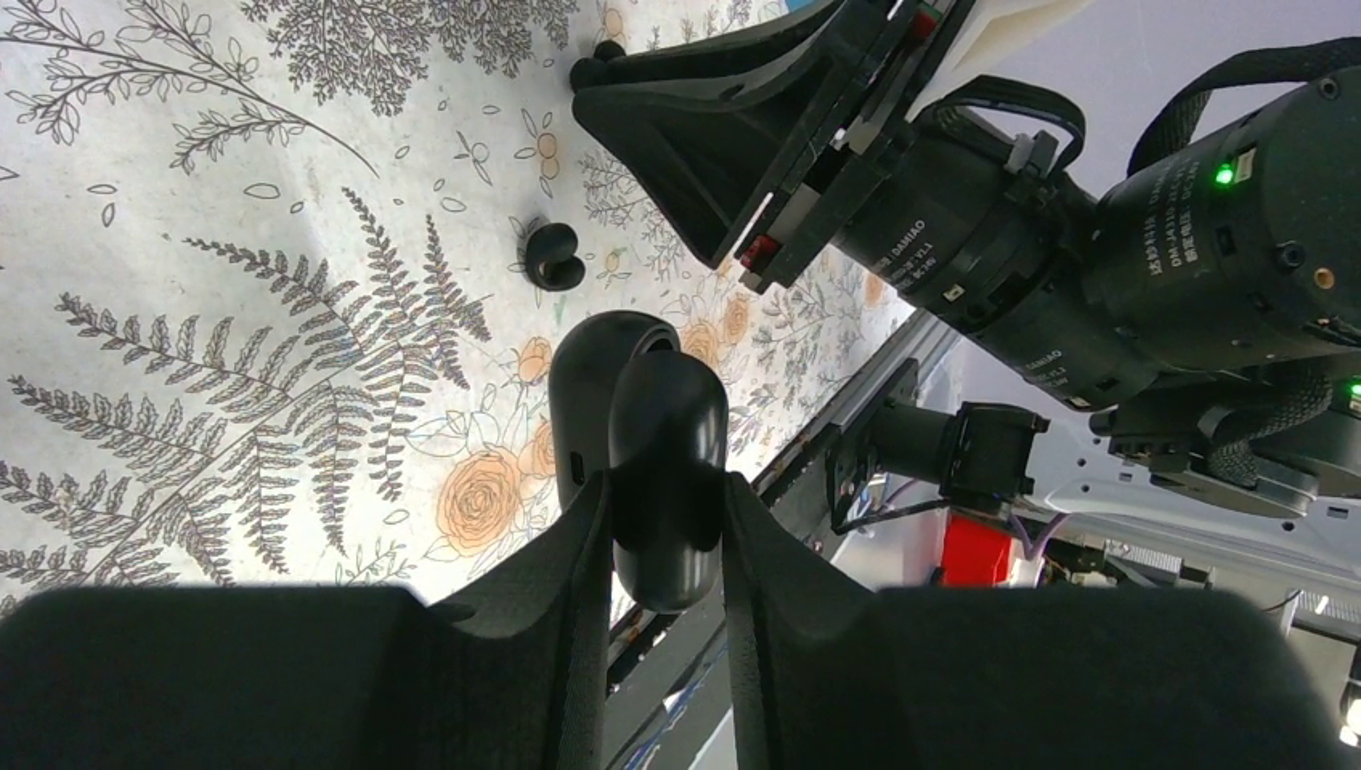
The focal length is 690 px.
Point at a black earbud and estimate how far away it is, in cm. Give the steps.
Location: (554, 271)
Endpoints: (555, 223), (555, 291)
Span in the image = 291 - 223 = 68 px
Physical span ≈ 2.6 cm
Distance from the camera = focal length × physical span / span in the image = 690 × 2.6 / 68 = 26.4 cm
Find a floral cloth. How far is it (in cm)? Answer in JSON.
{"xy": [291, 164], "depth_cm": 18.3}
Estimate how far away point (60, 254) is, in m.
0.148
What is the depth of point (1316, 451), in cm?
21.1
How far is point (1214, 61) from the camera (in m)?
0.608
